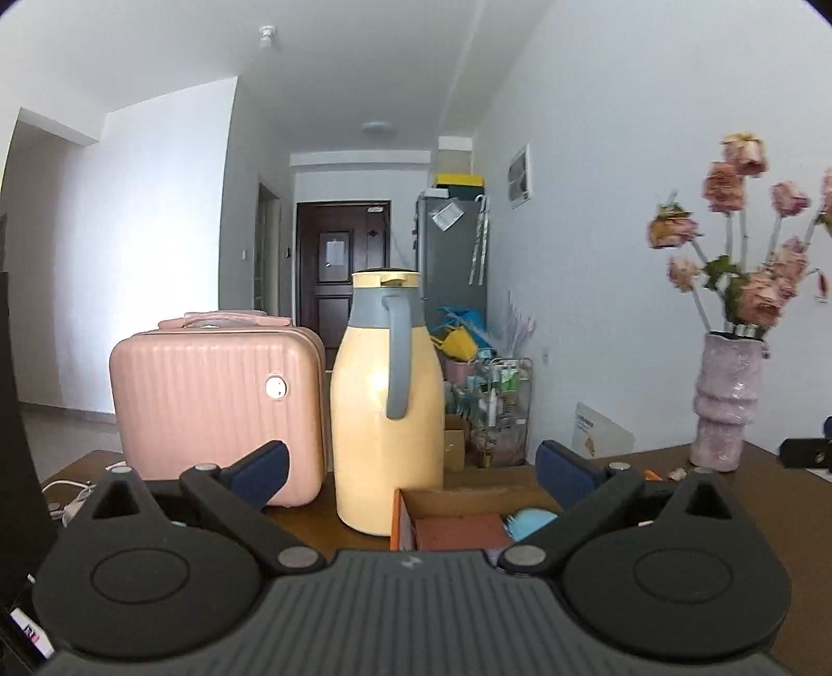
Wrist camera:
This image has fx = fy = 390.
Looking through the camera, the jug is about 38.3 centimeters away.
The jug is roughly 13.0 centimeters across.
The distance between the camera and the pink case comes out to 42.4 centimeters.
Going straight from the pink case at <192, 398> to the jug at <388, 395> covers 25.4 centimeters.
